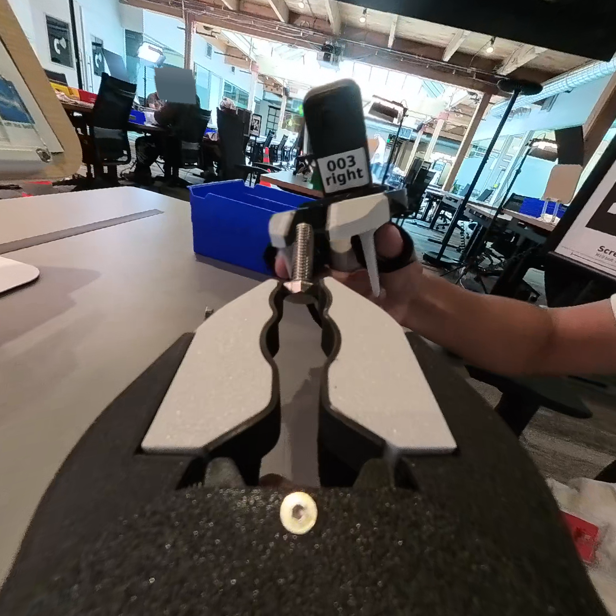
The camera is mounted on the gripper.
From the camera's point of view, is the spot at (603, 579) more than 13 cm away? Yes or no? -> yes
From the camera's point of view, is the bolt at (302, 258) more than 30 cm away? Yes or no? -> no
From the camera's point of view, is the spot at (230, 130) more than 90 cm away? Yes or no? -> yes
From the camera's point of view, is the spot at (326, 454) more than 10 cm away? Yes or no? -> yes
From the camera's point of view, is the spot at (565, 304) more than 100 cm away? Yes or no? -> yes
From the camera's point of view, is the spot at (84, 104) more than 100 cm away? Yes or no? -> yes
